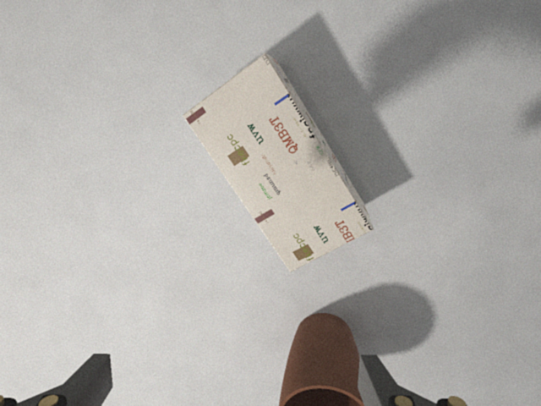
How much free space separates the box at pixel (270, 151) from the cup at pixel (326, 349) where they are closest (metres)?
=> 0.06
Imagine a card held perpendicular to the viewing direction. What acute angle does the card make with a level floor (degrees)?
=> 20
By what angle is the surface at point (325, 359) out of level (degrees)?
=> 88
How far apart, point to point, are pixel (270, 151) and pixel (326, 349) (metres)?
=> 0.15
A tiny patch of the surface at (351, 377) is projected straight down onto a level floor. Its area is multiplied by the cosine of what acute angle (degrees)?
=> 89
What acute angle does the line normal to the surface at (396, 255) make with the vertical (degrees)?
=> 0
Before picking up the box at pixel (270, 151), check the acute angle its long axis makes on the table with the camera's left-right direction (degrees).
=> 56
